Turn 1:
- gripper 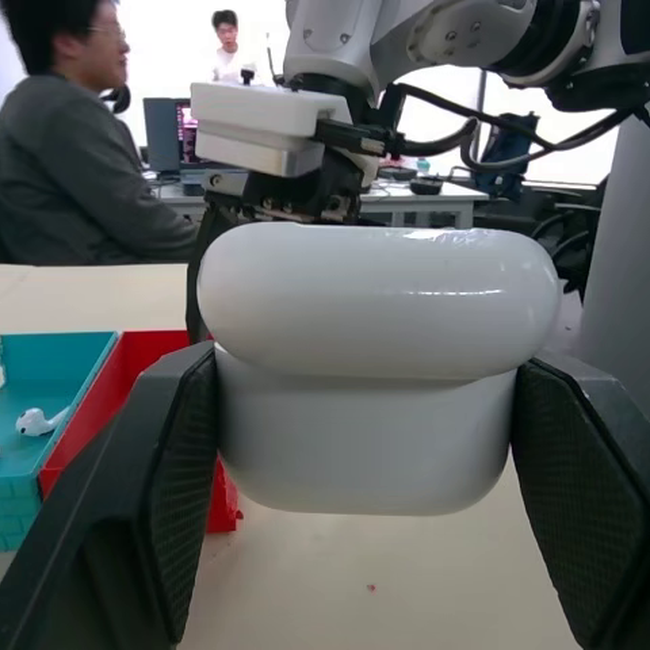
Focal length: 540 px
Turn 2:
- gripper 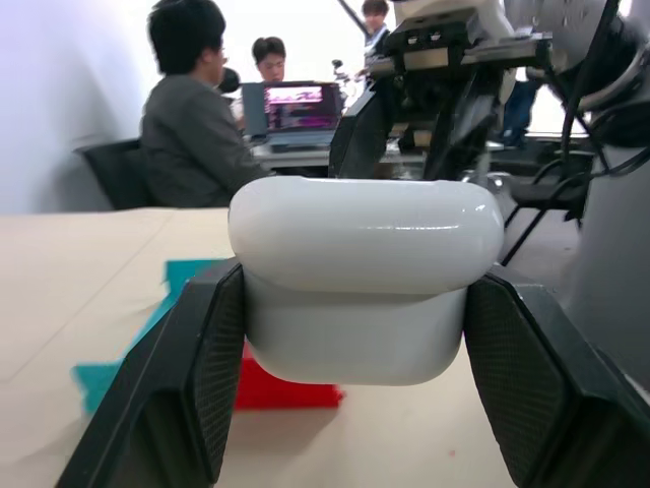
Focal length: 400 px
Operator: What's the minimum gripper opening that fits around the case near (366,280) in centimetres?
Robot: 4.7 cm.
